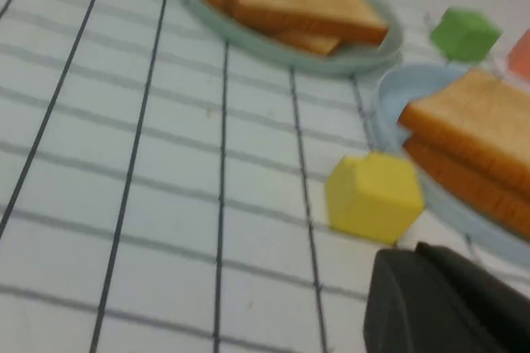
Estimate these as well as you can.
Depth of the yellow block from the viewer?

approximately 0.30 m

narrower than 0.1 m, the yellow block? True or false?

true

Please tell me the depth of the sandwich plate as seen from the camera.

approximately 0.43 m

